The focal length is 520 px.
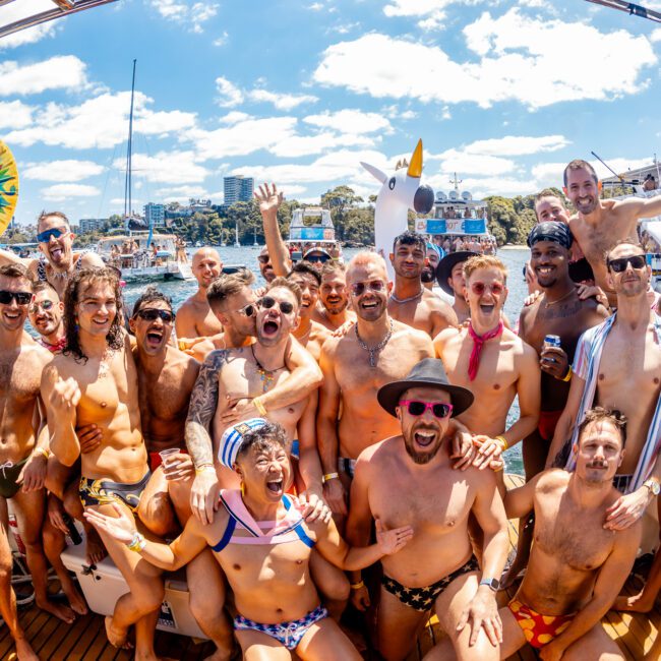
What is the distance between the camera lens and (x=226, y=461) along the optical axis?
2664 millimetres

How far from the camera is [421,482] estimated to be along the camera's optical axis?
108 inches

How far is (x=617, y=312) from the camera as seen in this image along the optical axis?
123 inches

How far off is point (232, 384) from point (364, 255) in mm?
1135

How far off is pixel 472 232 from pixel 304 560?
50.3 meters

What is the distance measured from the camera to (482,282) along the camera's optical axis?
3188mm

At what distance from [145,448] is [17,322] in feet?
3.76

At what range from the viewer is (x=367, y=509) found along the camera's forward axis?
2.91m

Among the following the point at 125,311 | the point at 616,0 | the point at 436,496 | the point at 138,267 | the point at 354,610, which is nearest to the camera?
the point at 436,496

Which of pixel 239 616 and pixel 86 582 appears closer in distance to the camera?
pixel 239 616

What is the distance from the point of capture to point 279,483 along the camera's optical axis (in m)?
2.57

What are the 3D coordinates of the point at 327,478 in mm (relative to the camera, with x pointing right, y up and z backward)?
(-15, -889, -3141)

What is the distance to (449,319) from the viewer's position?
4.42 m

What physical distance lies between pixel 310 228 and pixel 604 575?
46123mm

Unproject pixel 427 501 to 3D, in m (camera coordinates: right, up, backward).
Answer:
(0.51, -0.89, -2.72)

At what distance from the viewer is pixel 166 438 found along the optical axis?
3.52 metres

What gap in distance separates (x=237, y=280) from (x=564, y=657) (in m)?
2.85

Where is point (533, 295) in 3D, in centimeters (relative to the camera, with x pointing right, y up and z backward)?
(164, 28, -422)

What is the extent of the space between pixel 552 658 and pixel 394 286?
2946mm

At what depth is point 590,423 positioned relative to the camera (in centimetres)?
265

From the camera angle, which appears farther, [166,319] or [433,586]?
[166,319]

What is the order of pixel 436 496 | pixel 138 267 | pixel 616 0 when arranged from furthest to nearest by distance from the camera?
pixel 138 267, pixel 616 0, pixel 436 496

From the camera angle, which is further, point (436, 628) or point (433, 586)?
point (436, 628)
